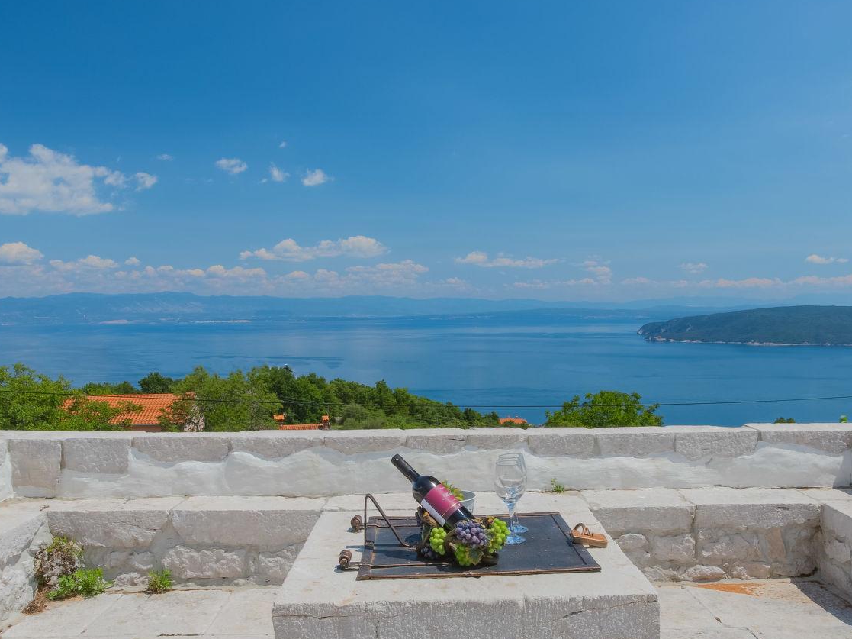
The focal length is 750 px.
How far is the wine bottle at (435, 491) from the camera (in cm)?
207.2
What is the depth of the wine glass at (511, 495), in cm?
230.3
